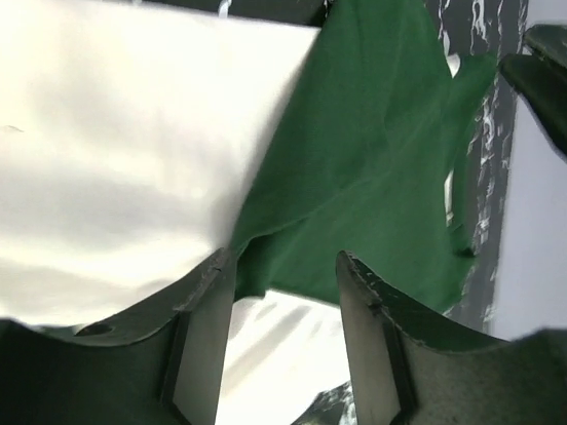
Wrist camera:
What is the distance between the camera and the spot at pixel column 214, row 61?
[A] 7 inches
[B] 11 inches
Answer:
A
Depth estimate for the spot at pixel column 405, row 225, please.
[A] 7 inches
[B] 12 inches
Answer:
B
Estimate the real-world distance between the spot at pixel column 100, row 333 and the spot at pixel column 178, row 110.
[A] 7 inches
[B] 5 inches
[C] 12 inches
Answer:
B
